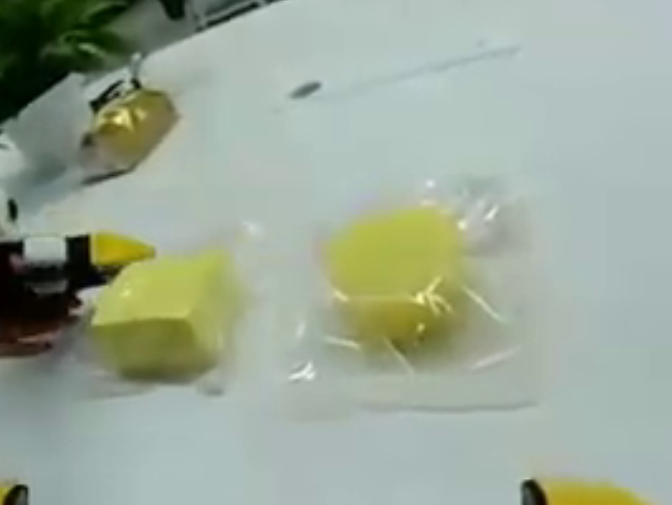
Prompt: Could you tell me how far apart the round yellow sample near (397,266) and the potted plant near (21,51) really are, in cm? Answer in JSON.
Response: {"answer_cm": 70.0}

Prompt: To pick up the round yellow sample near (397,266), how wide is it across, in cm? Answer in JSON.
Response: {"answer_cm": 6.8}

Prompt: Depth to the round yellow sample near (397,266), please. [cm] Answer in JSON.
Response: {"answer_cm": 26.8}

